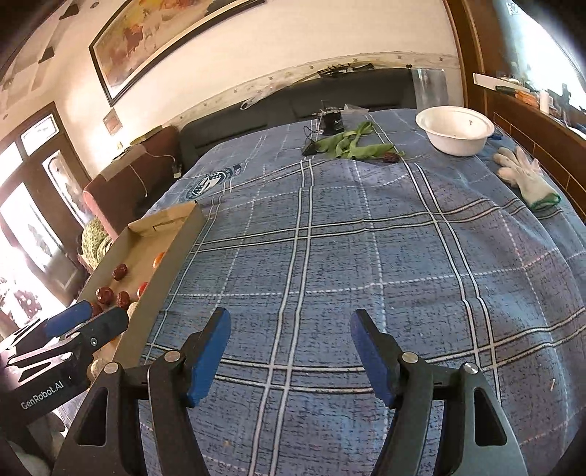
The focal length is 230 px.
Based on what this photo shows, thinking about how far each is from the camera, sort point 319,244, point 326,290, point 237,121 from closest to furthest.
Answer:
point 326,290 < point 319,244 < point 237,121

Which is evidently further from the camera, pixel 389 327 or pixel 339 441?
pixel 389 327

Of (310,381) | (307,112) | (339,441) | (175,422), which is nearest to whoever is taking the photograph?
(175,422)

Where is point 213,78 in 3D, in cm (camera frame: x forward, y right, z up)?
(124.8, -57.3, 131.0)

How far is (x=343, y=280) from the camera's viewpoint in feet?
0.623

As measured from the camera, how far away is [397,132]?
1.269 feet

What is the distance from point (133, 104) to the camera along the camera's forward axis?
1441 millimetres

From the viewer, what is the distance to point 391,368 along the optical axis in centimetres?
6.5

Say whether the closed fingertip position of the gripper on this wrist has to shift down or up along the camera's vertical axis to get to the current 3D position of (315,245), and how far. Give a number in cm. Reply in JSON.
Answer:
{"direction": "up", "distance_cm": 4.4}

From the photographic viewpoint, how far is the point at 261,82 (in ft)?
4.045

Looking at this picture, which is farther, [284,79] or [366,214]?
[284,79]

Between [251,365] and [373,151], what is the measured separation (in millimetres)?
343

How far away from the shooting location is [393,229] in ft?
0.696

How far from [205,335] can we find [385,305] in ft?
0.435

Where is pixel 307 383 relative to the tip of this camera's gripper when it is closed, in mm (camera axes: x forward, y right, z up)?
(7, 11, -53)

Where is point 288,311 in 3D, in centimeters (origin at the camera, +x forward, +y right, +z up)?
(18.2, -0.1, -4.8)

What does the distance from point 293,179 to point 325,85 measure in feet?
3.647

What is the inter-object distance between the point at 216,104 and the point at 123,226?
3.763ft

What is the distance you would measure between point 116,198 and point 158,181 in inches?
14.67

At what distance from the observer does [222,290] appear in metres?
0.223

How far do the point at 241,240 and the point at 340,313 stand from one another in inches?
6.25

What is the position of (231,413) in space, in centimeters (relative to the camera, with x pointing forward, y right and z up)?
(13.1, -4.3, -11.8)

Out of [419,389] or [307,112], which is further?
[307,112]

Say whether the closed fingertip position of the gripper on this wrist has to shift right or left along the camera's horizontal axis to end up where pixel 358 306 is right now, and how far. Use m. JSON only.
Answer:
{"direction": "right", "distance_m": 0.052}

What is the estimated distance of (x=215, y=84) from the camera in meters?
1.285

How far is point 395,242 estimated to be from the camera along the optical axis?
7.89 inches

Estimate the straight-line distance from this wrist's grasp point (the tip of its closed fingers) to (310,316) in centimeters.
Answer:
4.9
